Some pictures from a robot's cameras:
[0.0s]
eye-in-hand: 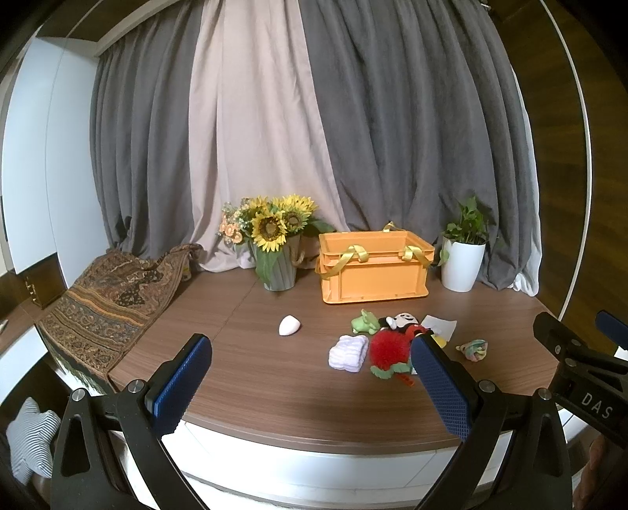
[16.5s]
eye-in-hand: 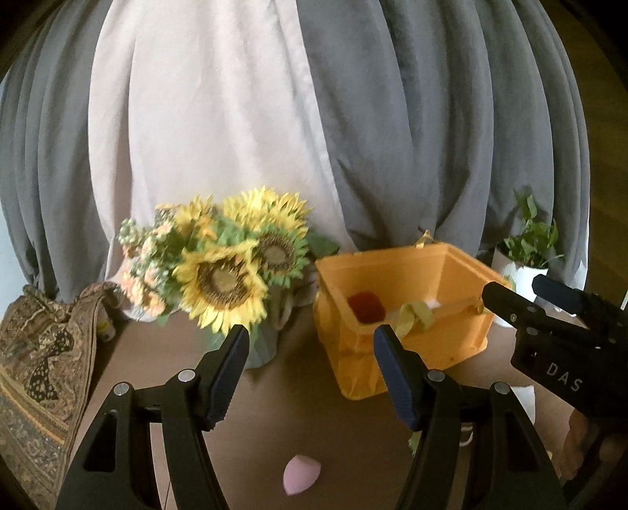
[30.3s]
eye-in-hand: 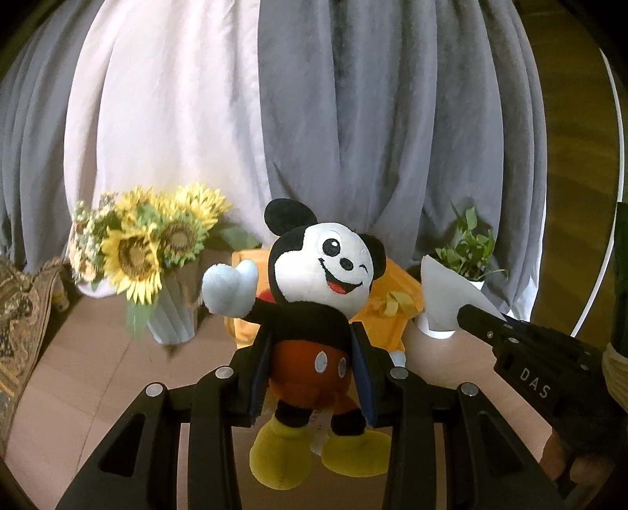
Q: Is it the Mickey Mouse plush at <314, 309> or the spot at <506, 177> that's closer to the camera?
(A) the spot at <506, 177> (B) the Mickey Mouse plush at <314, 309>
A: B
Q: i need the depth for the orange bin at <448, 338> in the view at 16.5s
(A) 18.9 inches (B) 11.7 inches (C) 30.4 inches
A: B
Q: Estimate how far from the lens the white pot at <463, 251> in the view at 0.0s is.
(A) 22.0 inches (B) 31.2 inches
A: A
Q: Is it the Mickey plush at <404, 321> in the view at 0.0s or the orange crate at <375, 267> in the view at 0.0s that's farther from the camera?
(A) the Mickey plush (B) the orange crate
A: B
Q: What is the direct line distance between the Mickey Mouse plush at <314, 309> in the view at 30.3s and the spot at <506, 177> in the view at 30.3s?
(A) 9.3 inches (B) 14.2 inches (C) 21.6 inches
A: C
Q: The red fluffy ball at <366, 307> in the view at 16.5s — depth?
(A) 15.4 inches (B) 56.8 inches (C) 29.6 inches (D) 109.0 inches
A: A
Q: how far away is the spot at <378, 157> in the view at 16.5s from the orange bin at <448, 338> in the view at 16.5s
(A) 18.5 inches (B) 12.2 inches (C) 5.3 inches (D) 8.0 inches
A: B
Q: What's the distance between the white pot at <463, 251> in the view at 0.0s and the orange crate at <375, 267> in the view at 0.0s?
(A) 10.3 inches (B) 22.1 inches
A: A
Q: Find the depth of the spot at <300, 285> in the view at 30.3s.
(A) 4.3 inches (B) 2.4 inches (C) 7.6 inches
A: A
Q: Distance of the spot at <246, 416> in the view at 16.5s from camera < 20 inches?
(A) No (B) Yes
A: B
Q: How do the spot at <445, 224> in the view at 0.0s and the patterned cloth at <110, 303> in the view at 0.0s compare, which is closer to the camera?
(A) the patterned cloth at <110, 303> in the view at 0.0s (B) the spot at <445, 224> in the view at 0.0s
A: A
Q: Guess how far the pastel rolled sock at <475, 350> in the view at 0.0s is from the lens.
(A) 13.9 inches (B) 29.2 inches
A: A
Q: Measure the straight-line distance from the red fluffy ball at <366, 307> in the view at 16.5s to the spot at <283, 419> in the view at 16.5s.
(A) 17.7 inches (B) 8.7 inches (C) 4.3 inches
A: B
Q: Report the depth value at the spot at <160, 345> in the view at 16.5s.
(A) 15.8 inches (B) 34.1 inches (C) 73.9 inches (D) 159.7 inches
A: A
